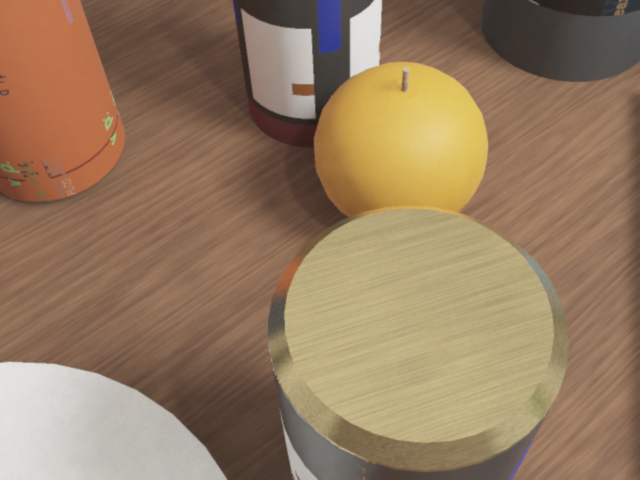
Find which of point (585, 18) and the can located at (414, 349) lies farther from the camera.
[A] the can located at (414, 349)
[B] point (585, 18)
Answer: [B] point (585, 18)
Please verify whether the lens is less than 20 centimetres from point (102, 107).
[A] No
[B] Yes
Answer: [A] No
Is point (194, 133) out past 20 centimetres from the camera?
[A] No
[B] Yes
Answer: [B] Yes
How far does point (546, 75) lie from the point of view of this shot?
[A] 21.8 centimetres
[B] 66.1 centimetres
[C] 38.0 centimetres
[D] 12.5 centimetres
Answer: [C] 38.0 centimetres
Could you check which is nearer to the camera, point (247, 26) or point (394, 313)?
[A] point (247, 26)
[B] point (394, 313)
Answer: [B] point (394, 313)
